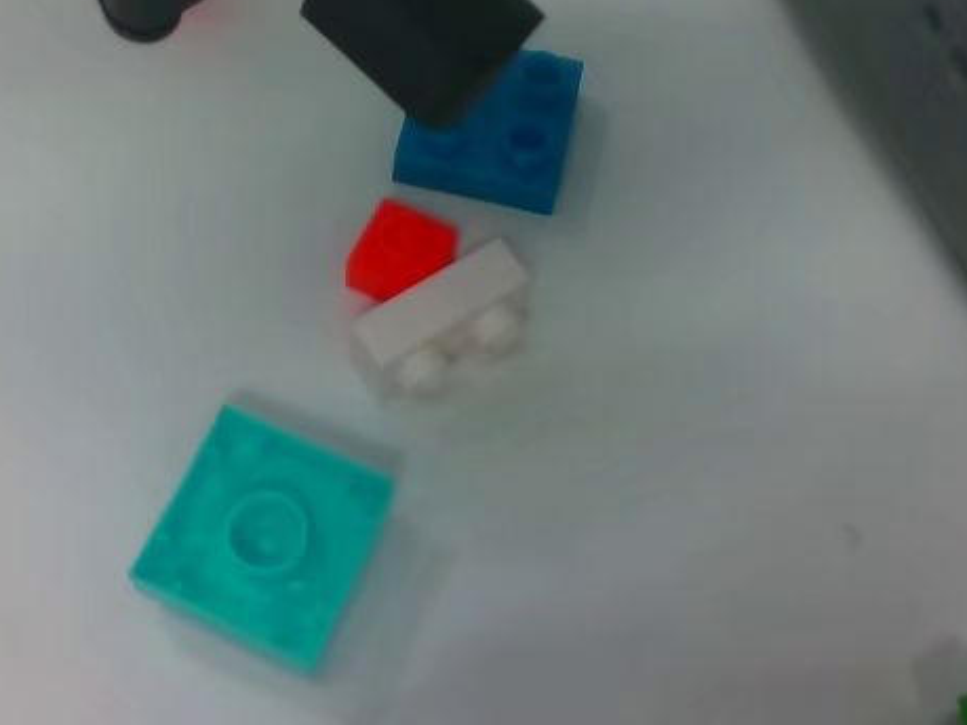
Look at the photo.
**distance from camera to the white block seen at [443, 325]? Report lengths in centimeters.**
Approximately 21.6 cm

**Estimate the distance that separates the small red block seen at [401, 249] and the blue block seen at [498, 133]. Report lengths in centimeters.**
Approximately 3.1 cm

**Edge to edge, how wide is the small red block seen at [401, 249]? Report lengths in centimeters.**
Approximately 1.5 cm

